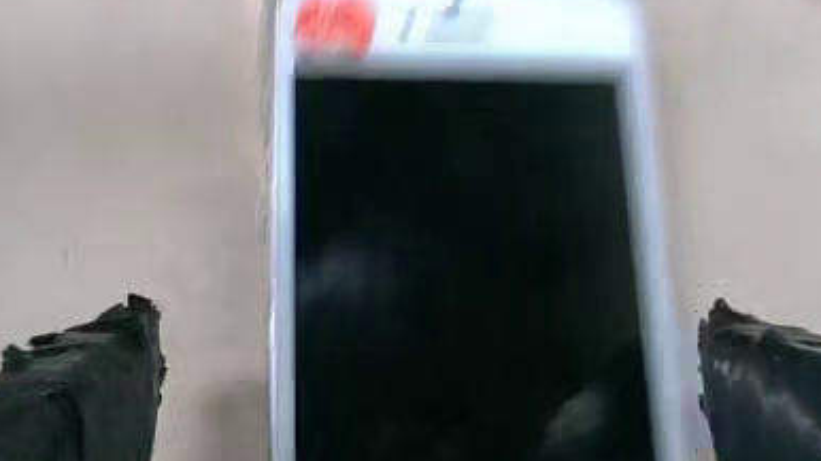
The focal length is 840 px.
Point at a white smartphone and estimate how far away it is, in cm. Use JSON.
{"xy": [411, 117], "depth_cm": 13.2}
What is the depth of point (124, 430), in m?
0.083
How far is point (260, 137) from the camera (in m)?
0.133
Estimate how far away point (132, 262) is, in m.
0.127
